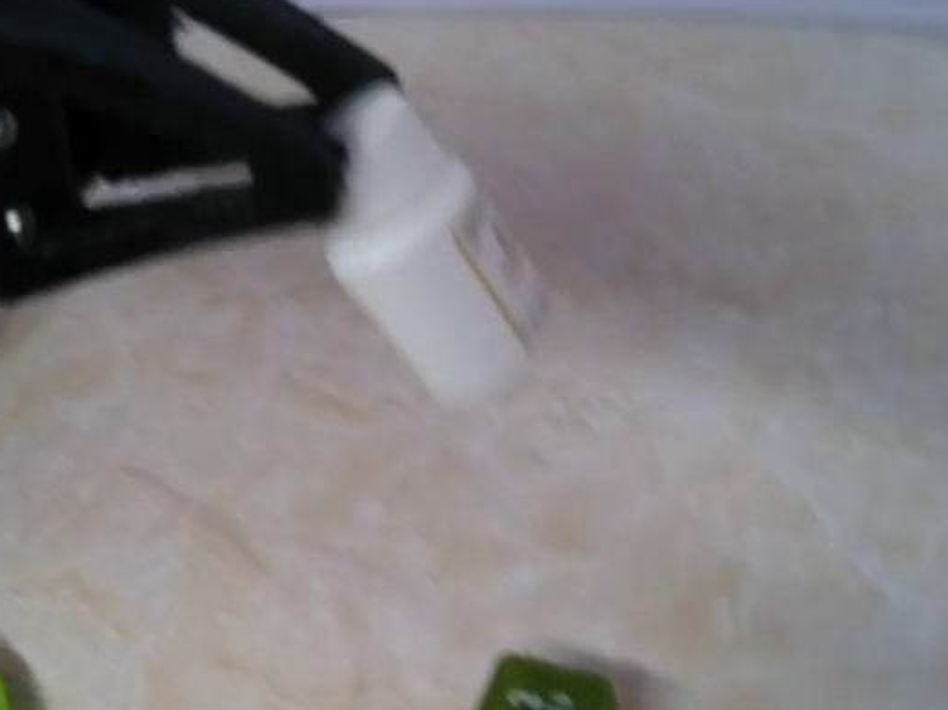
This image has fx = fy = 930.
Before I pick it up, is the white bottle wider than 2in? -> no
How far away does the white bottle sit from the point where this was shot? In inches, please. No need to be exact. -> 7in
